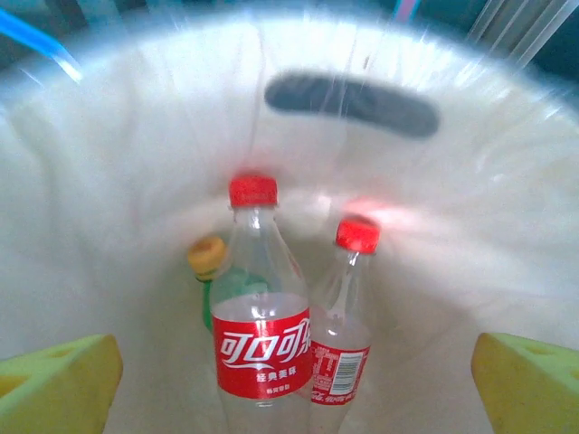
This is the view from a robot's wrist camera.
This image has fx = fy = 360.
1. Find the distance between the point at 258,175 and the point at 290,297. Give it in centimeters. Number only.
7.9
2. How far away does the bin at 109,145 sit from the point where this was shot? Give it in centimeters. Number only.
15.0
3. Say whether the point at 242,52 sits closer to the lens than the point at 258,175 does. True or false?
true
